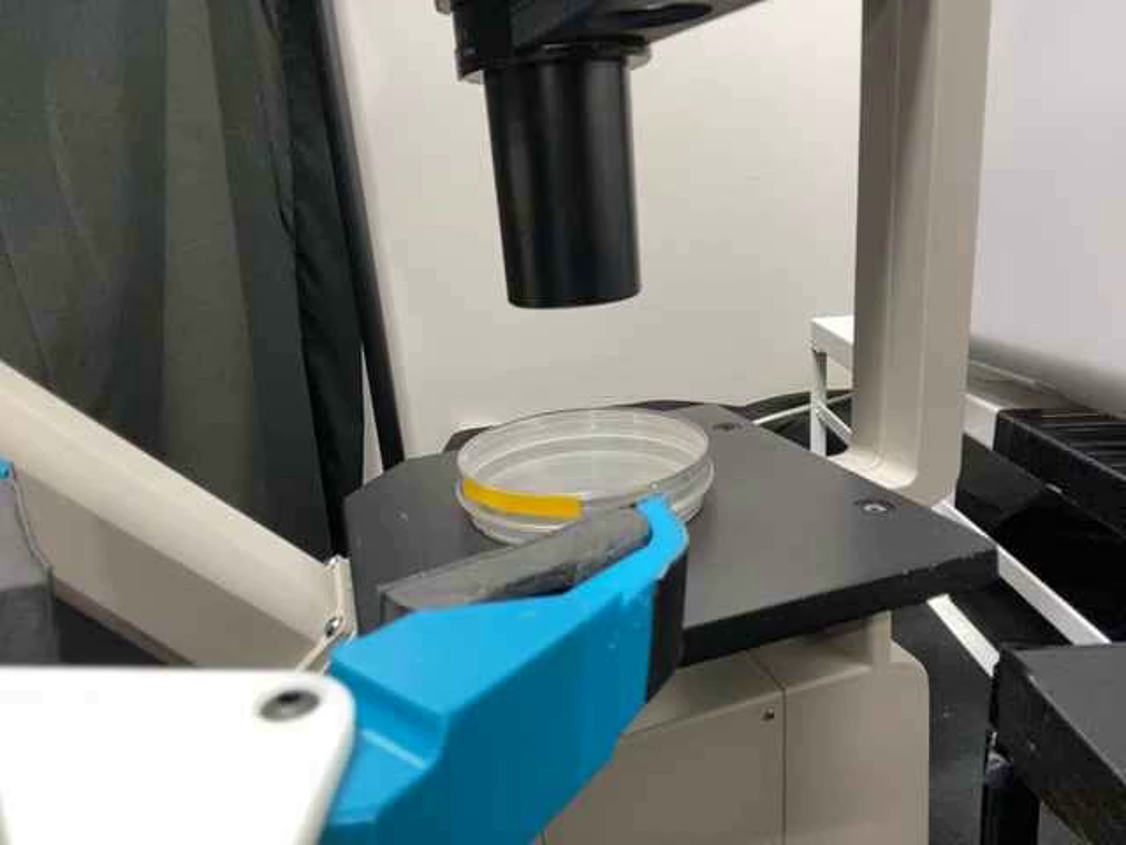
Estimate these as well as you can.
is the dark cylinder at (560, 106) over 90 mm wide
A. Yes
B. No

B. No

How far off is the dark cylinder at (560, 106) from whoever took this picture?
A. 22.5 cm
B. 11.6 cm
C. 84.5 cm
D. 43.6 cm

A. 22.5 cm

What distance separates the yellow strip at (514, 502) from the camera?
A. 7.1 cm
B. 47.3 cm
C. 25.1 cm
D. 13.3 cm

C. 25.1 cm

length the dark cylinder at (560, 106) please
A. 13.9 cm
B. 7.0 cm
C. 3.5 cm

B. 7.0 cm

